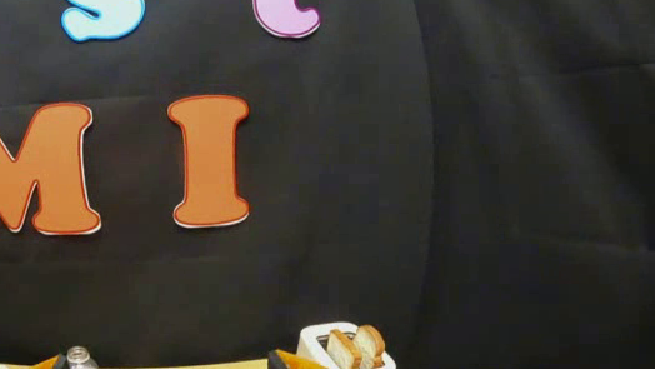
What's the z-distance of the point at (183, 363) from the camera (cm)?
Approx. 83.3 cm
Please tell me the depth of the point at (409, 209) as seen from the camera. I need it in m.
Approx. 1.005 m
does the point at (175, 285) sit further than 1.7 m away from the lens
No
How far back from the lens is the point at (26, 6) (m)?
Approx. 0.575 m
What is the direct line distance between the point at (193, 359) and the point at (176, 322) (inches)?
Approx. 5.2 in
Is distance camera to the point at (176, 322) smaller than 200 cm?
Yes
